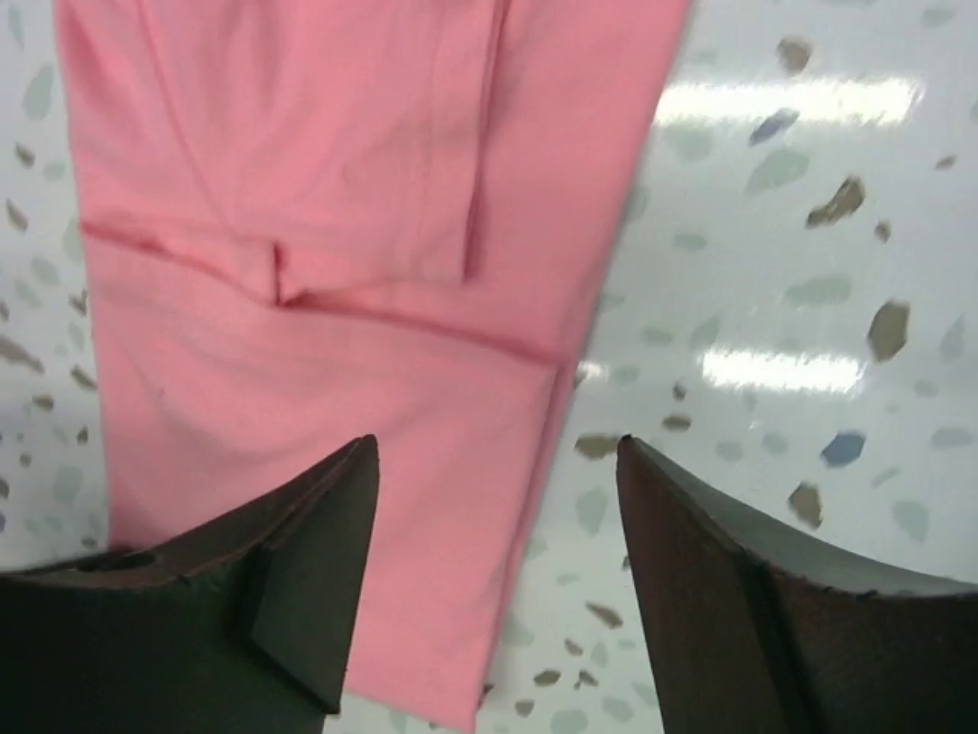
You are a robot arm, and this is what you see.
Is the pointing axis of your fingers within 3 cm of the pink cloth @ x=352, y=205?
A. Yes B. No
B

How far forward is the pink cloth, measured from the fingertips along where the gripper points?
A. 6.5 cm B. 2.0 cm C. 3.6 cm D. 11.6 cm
D

